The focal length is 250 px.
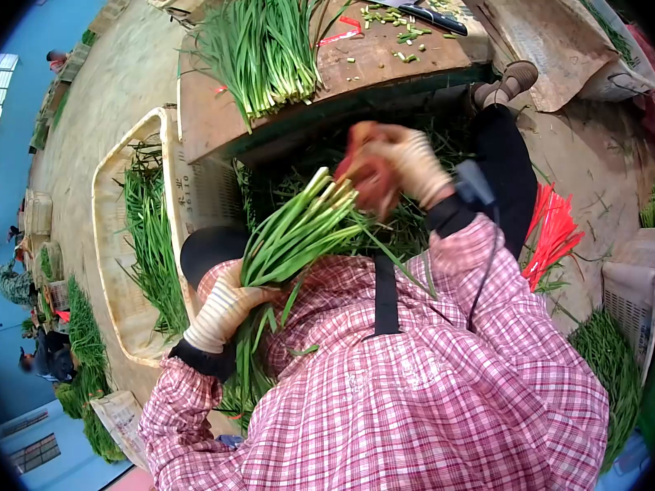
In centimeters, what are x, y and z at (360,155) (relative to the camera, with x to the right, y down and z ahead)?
(4.8, -13.4, 35.7)

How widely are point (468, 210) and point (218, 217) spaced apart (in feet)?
1.97

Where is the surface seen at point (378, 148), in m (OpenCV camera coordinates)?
(0.073, -0.141, 0.339)

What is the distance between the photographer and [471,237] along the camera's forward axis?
27.5 centimetres

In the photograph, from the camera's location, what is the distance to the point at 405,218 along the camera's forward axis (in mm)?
543

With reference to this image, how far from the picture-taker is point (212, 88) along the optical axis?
0.38 metres

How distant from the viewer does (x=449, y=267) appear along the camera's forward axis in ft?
1.02

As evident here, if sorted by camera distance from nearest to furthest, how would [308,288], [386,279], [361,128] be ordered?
[361,128]
[386,279]
[308,288]

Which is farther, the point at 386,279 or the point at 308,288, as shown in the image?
the point at 308,288

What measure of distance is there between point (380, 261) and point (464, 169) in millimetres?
208

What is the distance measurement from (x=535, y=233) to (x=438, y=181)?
0.57 metres

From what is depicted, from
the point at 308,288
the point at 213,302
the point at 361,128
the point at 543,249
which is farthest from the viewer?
the point at 543,249

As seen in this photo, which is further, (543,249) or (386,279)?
(543,249)

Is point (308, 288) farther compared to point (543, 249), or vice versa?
point (543, 249)

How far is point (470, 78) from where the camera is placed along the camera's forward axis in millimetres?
400

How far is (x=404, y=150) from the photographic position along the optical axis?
12.45 inches

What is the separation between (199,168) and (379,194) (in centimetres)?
51.1

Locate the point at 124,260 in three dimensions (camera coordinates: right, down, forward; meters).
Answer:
(-0.728, 0.047, 0.683)

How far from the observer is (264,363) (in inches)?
15.65

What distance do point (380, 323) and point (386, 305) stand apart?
31 mm

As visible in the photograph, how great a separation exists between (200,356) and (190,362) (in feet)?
0.06

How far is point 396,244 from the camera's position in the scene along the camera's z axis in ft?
1.95

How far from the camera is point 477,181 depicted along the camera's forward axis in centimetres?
27.4
